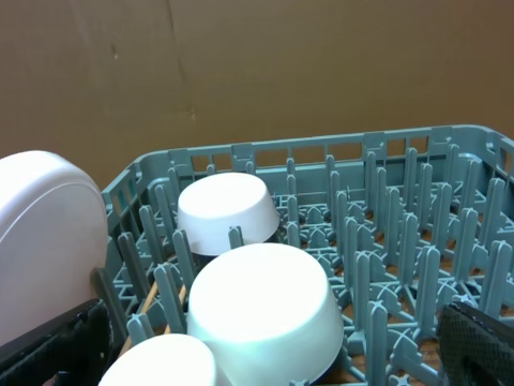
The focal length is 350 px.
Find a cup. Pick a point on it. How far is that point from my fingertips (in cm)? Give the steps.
Where the fingertips would meet: at (273, 319), depth ≈ 9.5 cm
Cup: at (263, 315), depth ≈ 21.3 cm
Ahead = object depth - fingertip depth = 21.3 - 9.5 = 11.8 cm
Right of the fingertips ≈ -0.6 cm
Down from the fingertips ≈ 4.1 cm
Total distance = sqrt(ahead^2 + right^2 + down^2) = sqrt(11.8^2 + (-0.6)^2 + 4.1^2) = 12.5 cm
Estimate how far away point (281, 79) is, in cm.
56.0
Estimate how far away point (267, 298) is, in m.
0.225
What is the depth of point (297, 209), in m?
0.460
